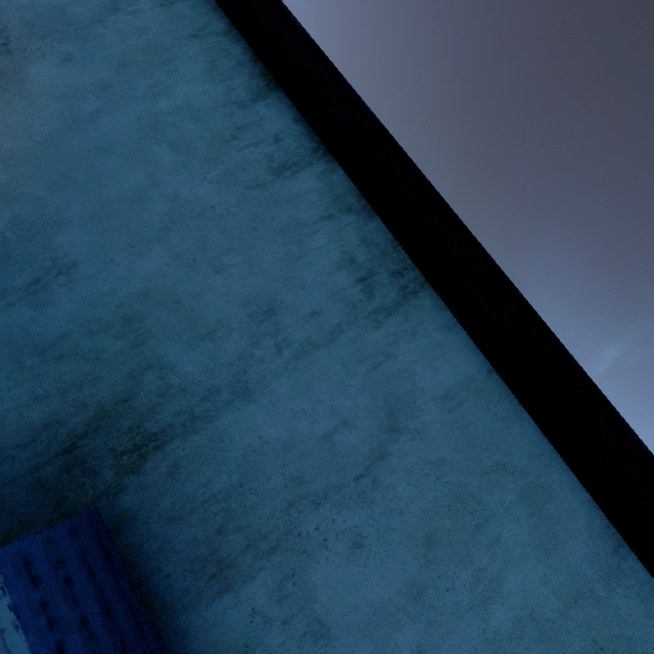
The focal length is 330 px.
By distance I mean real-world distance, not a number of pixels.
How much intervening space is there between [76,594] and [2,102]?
2.00 m

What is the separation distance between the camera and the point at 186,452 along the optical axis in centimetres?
116

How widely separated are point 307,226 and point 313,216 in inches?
2.4

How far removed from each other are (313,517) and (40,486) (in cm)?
91

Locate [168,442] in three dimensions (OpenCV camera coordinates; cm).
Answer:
(-56, 41, 116)

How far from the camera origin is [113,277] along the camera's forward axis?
1.31 m

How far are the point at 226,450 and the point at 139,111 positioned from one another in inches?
62.5

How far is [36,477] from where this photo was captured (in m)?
1.09

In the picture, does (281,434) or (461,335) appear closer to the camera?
(281,434)

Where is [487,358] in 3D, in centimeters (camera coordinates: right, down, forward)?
(66, 13, 135)

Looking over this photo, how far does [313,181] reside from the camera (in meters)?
1.53

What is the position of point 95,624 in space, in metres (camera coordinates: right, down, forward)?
(-0.57, 0.74, 0.81)

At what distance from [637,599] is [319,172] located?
6.82 ft

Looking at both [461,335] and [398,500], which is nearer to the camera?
[398,500]

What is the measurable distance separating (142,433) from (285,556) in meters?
0.65

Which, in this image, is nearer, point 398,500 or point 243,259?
point 398,500

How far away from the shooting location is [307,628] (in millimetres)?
1046

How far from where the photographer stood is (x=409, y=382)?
130 centimetres

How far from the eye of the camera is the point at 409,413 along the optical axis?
1.27m

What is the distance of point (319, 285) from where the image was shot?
1381mm

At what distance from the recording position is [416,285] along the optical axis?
142 cm
